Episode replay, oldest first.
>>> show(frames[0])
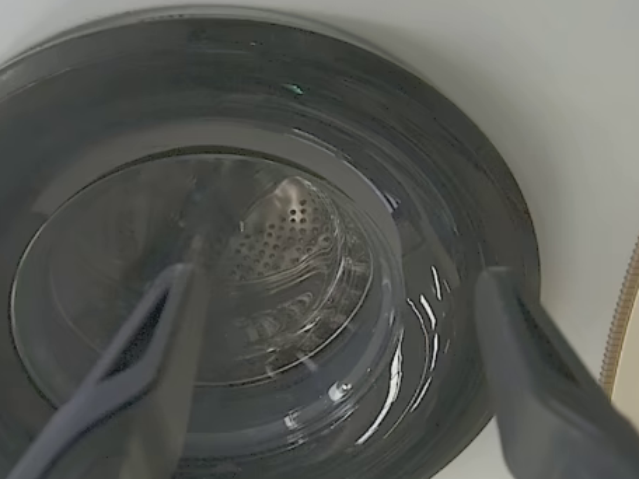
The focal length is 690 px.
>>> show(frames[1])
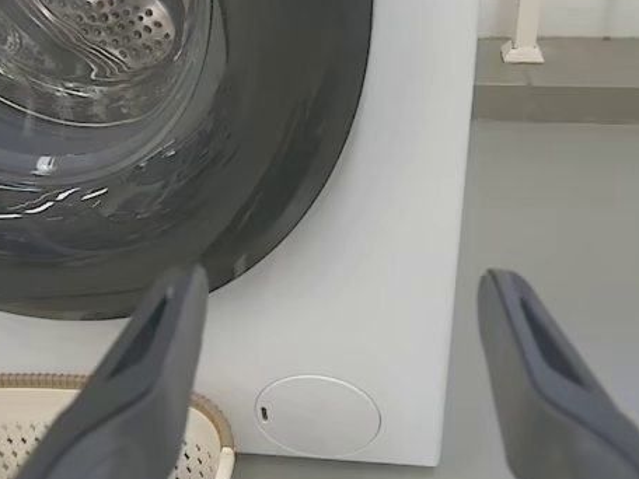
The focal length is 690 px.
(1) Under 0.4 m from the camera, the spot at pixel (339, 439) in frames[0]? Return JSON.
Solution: {"value": false}
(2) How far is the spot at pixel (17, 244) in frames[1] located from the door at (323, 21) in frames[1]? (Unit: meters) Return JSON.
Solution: {"value_m": 0.26}
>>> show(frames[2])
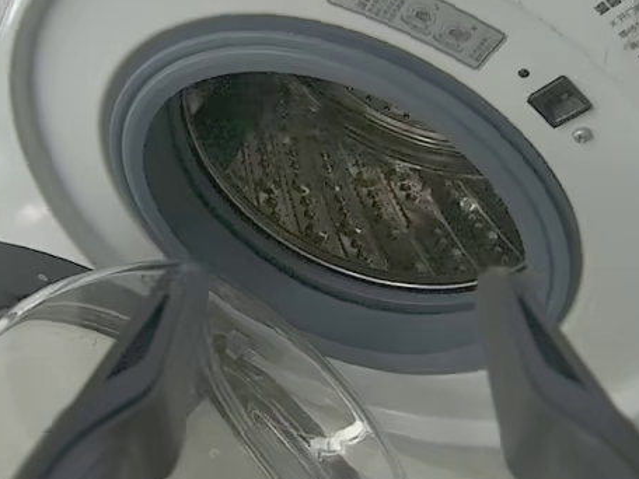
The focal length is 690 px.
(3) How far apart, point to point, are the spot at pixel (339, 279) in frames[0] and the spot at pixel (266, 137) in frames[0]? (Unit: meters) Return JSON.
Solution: {"value_m": 0.18}
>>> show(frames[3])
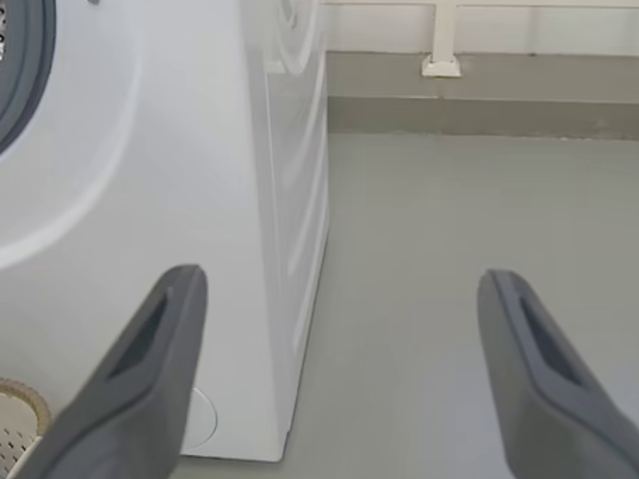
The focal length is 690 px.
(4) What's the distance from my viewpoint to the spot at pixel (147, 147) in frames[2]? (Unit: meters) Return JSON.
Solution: {"value_m": 0.48}
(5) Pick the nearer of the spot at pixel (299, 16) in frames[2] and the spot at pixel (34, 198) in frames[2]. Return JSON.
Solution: {"value": "spot at pixel (299, 16) in frames[2]"}
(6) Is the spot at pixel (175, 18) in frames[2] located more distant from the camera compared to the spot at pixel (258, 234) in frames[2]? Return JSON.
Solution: {"value": false}
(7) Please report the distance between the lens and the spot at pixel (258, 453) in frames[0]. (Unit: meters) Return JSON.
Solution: {"value_m": 0.60}
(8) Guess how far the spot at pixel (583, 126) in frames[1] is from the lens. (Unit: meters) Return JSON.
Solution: {"value_m": 1.14}
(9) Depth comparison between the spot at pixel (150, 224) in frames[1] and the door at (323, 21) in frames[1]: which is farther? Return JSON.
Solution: {"value": "spot at pixel (150, 224) in frames[1]"}
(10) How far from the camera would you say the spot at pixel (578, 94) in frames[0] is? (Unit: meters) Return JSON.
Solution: {"value_m": 0.47}
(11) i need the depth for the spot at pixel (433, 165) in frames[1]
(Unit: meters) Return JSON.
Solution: {"value_m": 0.43}
